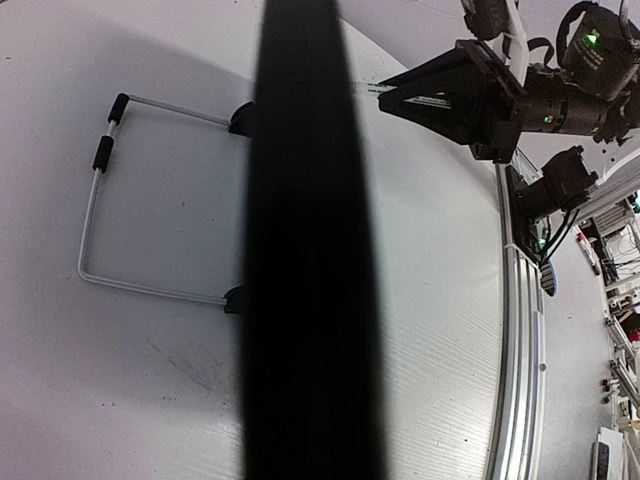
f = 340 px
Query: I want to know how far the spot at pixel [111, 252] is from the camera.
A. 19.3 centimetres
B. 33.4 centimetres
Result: A
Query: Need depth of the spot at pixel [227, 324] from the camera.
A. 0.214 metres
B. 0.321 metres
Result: A
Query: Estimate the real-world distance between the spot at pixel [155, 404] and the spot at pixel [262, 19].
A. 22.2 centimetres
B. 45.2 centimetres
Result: B
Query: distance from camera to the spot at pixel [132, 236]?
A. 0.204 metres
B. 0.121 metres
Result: A
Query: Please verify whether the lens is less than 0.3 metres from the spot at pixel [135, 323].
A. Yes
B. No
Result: A
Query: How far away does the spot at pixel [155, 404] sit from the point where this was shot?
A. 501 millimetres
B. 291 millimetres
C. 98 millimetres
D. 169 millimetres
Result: D
